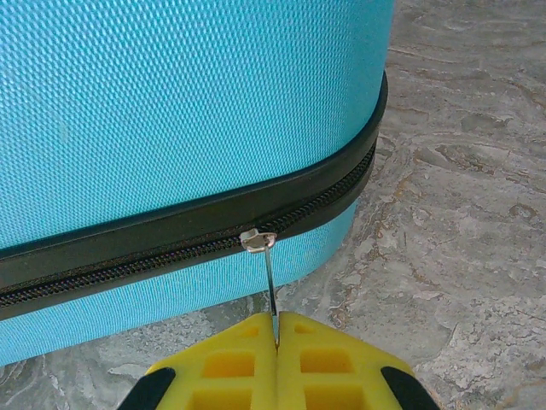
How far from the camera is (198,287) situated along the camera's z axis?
144mm

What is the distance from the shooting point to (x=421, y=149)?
248 mm

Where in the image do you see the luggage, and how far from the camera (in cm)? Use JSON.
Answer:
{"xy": [171, 102], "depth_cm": 8.1}

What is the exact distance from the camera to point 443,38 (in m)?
0.312

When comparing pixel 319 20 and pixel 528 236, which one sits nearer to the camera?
pixel 319 20

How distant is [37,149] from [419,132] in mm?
248

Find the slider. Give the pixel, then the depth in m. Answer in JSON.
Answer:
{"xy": [258, 240], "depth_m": 0.116}

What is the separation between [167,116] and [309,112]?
0.126 ft

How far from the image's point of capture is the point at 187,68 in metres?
0.076

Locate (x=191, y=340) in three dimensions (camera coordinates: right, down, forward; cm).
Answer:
(-5.0, 8.1, 20.0)

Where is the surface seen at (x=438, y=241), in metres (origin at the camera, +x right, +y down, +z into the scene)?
(0.103, 0.023, 0.209)

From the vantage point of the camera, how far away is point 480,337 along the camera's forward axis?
0.582 feet

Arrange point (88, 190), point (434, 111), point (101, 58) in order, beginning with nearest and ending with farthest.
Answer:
point (101, 58)
point (88, 190)
point (434, 111)

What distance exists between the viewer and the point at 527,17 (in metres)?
0.308

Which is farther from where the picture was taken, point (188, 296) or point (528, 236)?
point (528, 236)

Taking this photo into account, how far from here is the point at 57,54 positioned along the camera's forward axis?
2.66 inches

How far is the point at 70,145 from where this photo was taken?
81mm

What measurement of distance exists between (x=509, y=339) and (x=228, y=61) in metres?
0.197
